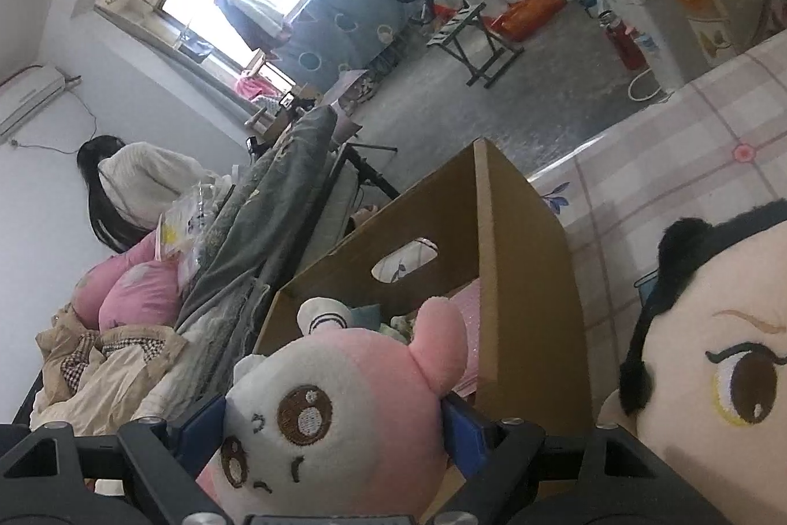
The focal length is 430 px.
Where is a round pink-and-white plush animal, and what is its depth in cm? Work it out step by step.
Pixel: (322, 380)
Edge pixels: (226, 412), (441, 411)
Span in the image = √((441 - 226)² + (412 - 411)²) = 215 px
Physical span ≈ 5.8 cm
Distance from the camera = focal length · physical span / span in the image = 430 · 5.8 / 215 = 11.6 cm
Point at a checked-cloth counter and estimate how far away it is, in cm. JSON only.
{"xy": [680, 161], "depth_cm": 23.1}
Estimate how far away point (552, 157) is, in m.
1.048
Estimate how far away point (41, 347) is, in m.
1.065
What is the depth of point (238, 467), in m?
0.104
